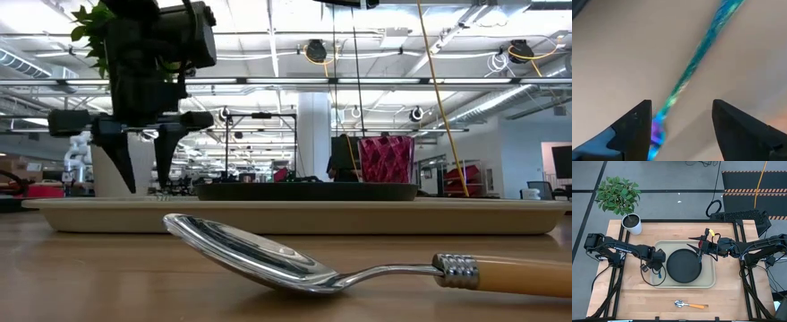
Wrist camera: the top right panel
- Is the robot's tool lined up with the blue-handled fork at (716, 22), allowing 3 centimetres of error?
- no
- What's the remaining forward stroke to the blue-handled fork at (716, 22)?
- approximately 31 millimetres
